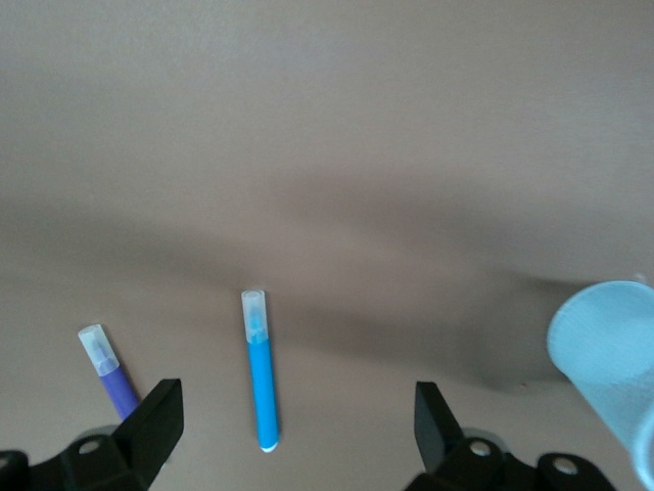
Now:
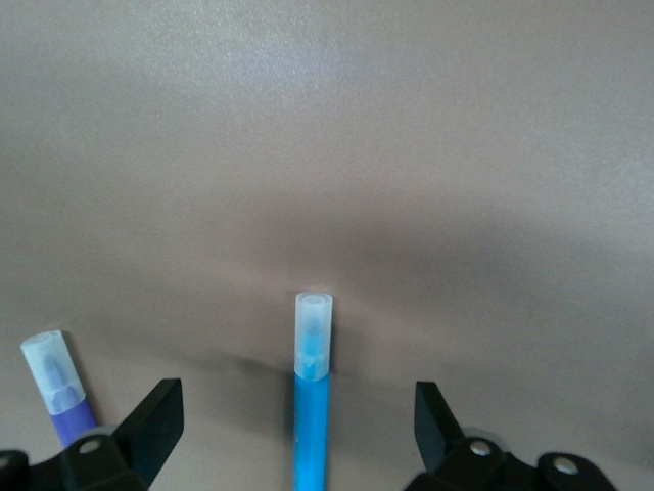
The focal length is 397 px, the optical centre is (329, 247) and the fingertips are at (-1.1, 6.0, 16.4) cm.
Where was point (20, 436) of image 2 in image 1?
[82, 392]
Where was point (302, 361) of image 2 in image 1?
[249, 332]
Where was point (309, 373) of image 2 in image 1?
[253, 340]
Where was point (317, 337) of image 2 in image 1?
[256, 317]
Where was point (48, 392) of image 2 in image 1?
[96, 362]
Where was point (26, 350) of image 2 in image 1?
[81, 337]
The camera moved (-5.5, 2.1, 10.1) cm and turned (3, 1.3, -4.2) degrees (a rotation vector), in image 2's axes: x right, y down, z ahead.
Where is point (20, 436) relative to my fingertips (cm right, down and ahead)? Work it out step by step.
Match in image 1: (82, 392)
Lens distortion: small
Without the rotation = (82, 392) rotated by (-3, -1.3, 4.2) degrees = (53, 399)
Shift in y = 399 − 436 = -37 px
Pixels from centre = 399 − 247 = 152 px
Depth = (focal length × move down − pixels from centre × move ahead) ÷ shift = (397 × 2.1 − 152 × 10.1) ÷ (-37) = (833.7 − 1535.2) ÷ (-37) = -701.5 ÷ (-37) = 19.0 cm
Right of the camera ≈ -14.9 cm
Down from the camera ≈ 9.2 cm
Offset = (right, down, depth) − fingertips = (-14.9, 9.2, 19.0) − (-1.1, 6.0, 16.4) = (-13.8, 3.2, 2.6) cm
Between the fingers? no
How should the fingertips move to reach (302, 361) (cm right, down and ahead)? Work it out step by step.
Match in image 1: (249, 332)
Lens distortion: small
Without the rotation = (249, 332) rotated by (-3, -1.3, 4.2) degrees = (232, 348)
Shift in x = 232 − 302 = -70 px
Pixels from centre = 232 − 329 = -97 px
Depth = (focal length × move right − pixels from centre × move ahead) ÷ shift = (397 × (-5.5) − (-97) × 10.1) ÷ (-70) = (-2183.5 − (-979.7)) ÷ (-70) = -1203.8 ÷ (-70) = 17.2 cm
Right of the camera = (x − centre x) × depth ÷ focal length = (302 − 329) × 17.2 ÷ 397 = -1.2 cm
Down from the camera = (y − centre y) × depth ÷ focal length = (361 − 247) × 17.2 ÷ 397 = 4.9 cm
Offset = (right, down, depth) − fingertips = (-1.2, 4.9, 17.2) − (-1.1, 6.0, 16.4) = (-0.1, -1.1, 0.8) cm
Between the fingers? maybe
